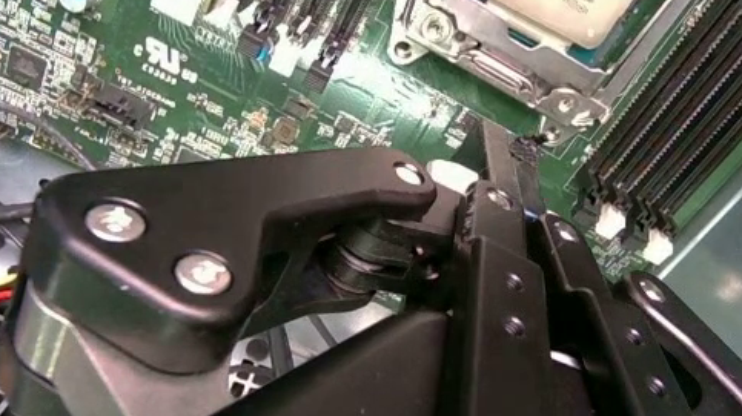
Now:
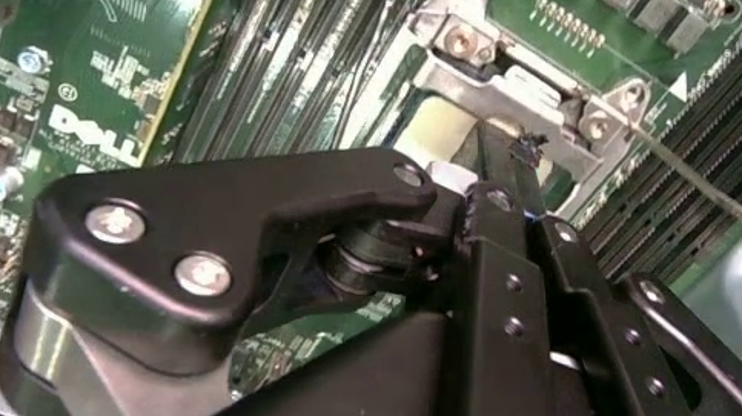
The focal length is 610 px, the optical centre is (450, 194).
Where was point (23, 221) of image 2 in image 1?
[101, 46]
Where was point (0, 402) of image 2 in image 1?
hidden
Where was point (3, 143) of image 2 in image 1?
out of view
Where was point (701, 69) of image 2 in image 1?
out of view
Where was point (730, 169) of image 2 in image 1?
out of view
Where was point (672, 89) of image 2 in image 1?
out of view
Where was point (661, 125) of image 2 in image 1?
out of view
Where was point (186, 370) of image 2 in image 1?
on the gripper
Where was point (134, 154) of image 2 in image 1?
out of view
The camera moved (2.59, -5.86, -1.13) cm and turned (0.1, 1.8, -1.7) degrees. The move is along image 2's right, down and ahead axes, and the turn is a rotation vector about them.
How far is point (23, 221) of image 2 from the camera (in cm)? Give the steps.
Same point in image 1: (101, 46)
Lens distortion: small
With the camera's turn undone = (101, 46) rotated by (-0.1, -1.8, 1.7) degrees = (80, 34)
Shift in y = 34 - 221 = -187 px
Pixels from centre = 34 - 194 = -160 px
Depth = (focal length * move down - pixels from centre * move ahead) / shift = (610 * (-5.86) - (-160) * (-1.13)) / (-187) = (-3574.6 - 180.8) / (-187) = -3755.4 / (-187) = 20.1 cm
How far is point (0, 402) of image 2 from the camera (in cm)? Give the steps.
Same point in image 1: hidden, so can't triangulate
Estimated depth ≈ 25.5 cm
